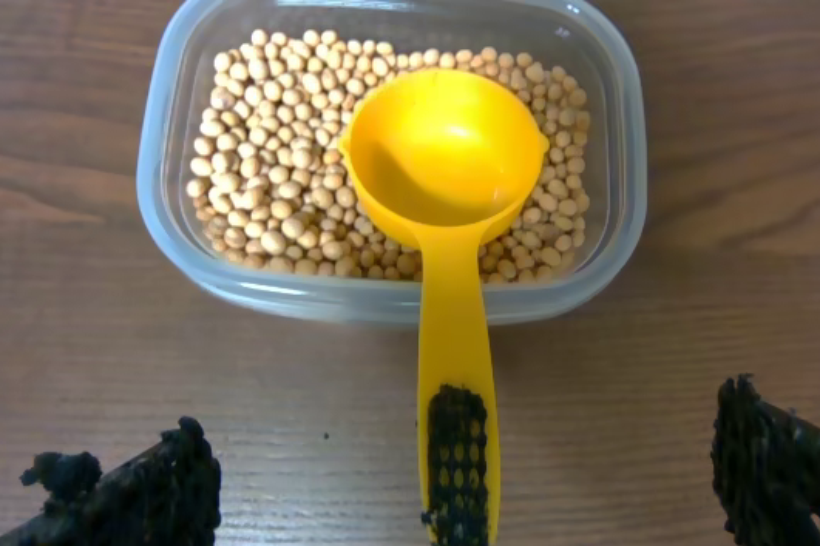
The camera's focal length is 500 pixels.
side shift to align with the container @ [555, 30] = Right 3.9 centimeters.
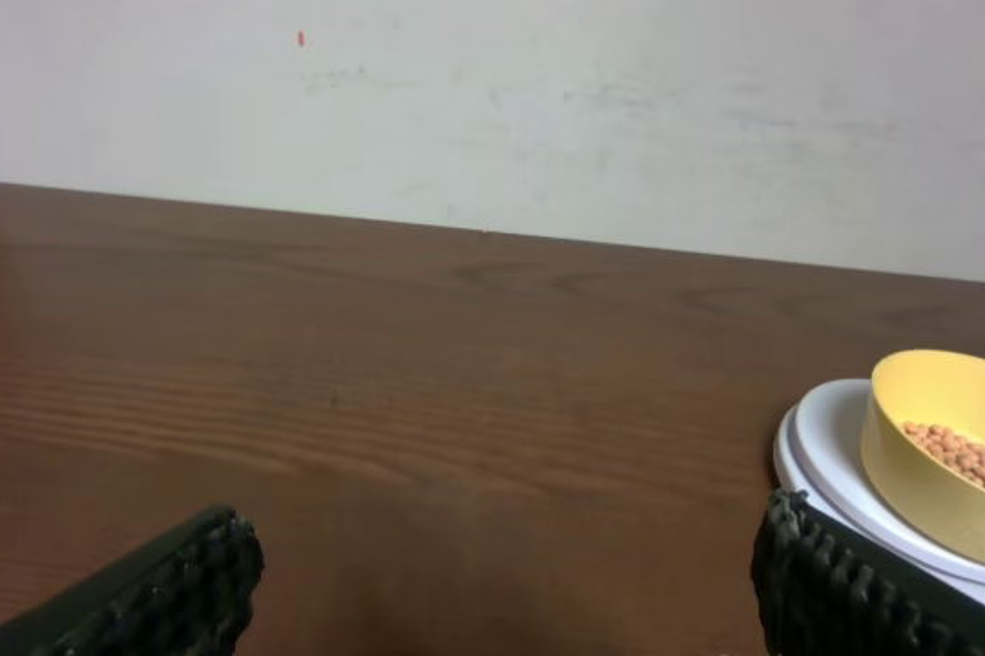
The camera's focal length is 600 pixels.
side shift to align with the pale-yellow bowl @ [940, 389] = Right 23.9 centimeters.
